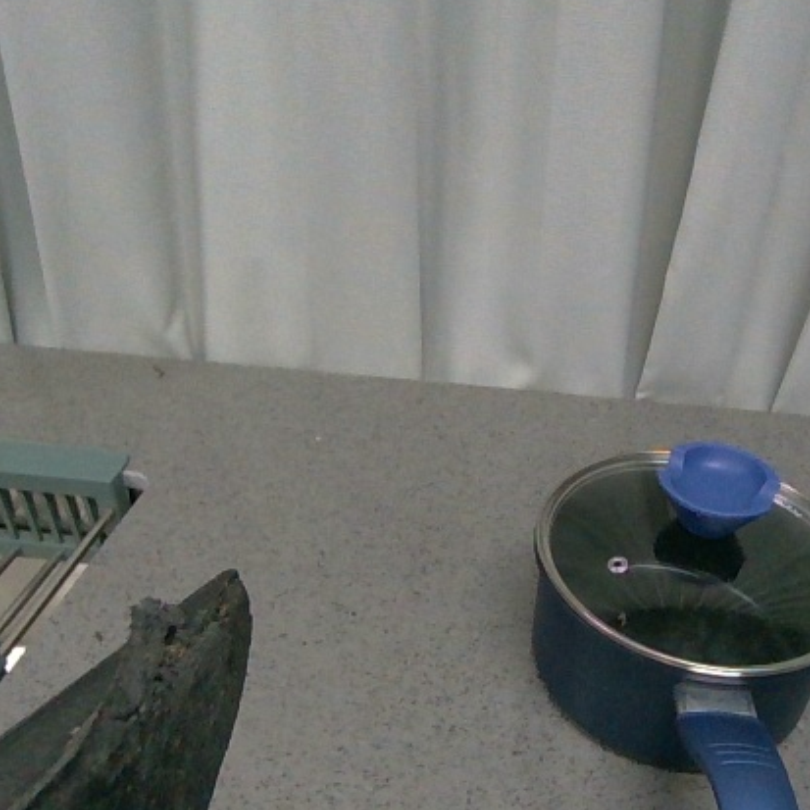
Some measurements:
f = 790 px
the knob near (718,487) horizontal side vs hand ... right
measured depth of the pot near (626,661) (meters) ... 0.355
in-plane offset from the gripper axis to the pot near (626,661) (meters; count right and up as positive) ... (0.049, -0.191)
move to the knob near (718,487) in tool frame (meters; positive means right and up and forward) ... (0.101, -0.140, 0.251)
